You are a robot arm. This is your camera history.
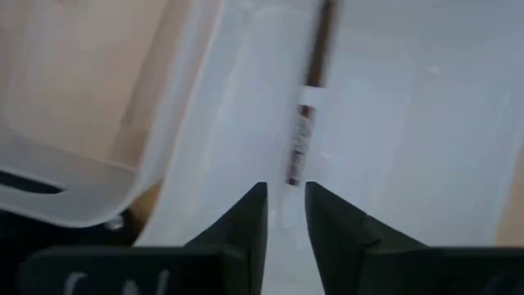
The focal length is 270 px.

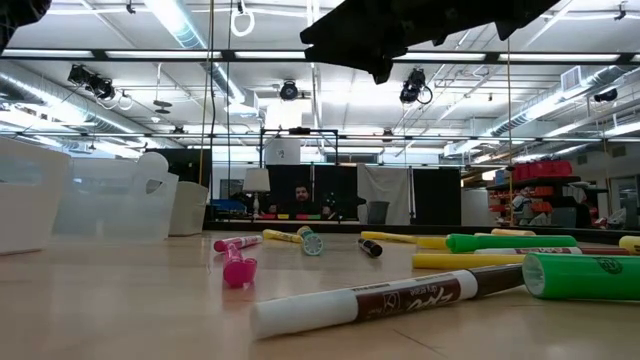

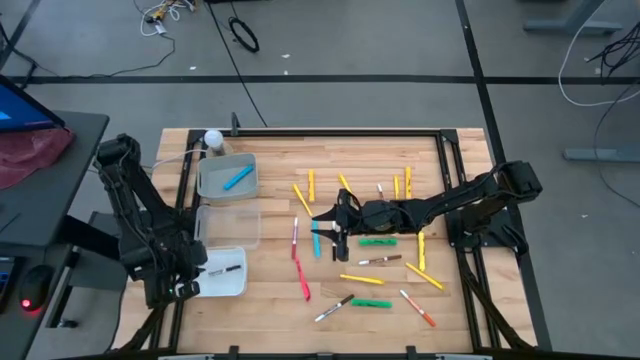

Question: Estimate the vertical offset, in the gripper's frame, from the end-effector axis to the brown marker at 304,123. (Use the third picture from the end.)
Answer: 0.009 meters up.

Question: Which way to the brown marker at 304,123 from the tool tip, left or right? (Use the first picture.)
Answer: Right.

